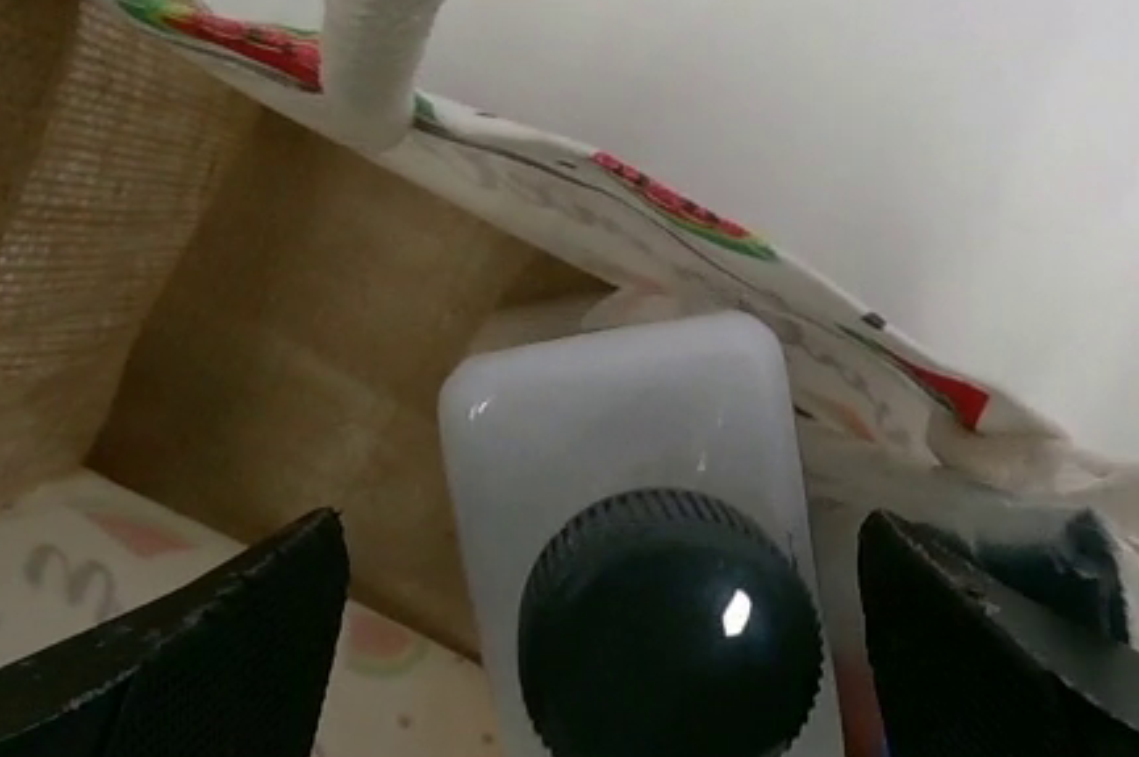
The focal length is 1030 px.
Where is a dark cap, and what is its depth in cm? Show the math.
Location: (666, 642)
Edges: (516, 647), (822, 647)
Apparent span = 822 - 516 = 306 px
True span ≈ 3.5 cm
Depth = focal length · true span / apparent span = 1030 · 3.5 / 306 = 11.8 cm
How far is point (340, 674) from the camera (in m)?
0.238
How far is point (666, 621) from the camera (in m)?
0.112
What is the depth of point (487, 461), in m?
0.126
